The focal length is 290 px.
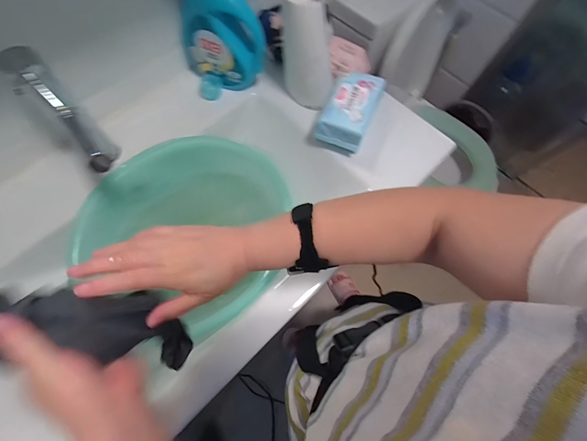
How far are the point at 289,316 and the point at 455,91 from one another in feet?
4.75

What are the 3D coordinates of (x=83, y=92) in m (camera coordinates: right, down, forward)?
(-0.378, -0.230, 0.522)

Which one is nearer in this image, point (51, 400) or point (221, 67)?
point (51, 400)

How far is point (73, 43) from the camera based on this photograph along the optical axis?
0.49 m

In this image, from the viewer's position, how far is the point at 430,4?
72.9 centimetres

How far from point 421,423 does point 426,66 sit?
1184 millimetres

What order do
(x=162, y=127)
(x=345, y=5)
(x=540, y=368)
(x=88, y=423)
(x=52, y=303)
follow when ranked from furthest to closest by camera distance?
(x=345, y=5)
(x=162, y=127)
(x=52, y=303)
(x=88, y=423)
(x=540, y=368)

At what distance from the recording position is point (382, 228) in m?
0.29

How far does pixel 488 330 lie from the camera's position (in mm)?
194

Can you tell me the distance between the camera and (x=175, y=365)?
292 mm

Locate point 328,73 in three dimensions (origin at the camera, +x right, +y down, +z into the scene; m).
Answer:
(0.065, -0.270, 0.533)

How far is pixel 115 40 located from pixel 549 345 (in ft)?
2.32

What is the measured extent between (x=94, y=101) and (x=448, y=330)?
2.155ft

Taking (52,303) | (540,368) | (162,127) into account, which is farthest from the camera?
(162,127)

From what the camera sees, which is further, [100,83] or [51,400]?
[100,83]

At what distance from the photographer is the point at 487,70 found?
127.3cm

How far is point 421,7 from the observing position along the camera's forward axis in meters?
0.72

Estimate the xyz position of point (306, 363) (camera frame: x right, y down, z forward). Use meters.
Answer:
(0.016, 0.175, 0.356)

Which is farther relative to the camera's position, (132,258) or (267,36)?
(267,36)

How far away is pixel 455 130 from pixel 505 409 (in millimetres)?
1243

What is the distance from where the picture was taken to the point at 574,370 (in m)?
0.15

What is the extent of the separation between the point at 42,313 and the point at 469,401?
1.109 ft

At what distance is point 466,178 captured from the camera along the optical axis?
1.22m
